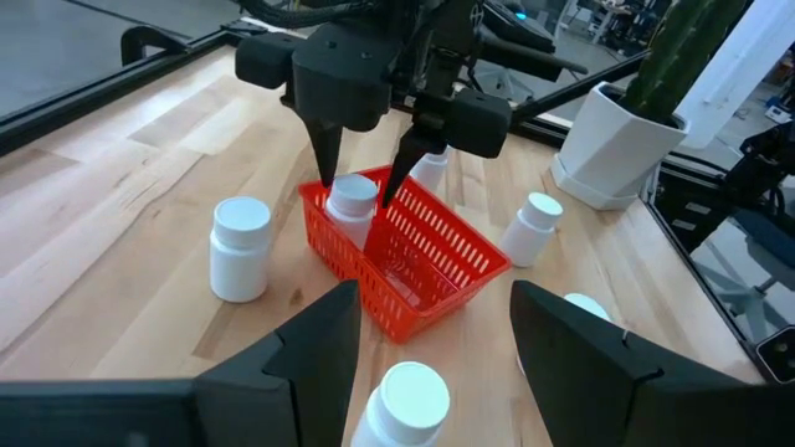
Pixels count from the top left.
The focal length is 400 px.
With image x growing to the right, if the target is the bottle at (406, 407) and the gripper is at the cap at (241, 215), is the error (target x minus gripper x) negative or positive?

positive

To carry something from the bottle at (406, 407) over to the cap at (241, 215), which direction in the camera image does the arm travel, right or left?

left

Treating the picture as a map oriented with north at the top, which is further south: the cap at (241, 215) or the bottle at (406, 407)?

the bottle

